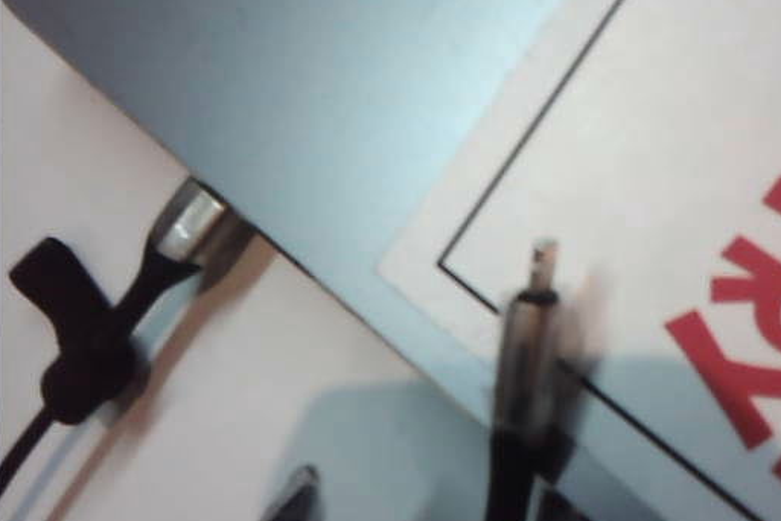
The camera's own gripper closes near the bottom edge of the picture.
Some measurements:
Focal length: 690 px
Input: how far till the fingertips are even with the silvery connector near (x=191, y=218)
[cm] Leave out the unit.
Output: 5.4
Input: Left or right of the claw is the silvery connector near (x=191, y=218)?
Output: left
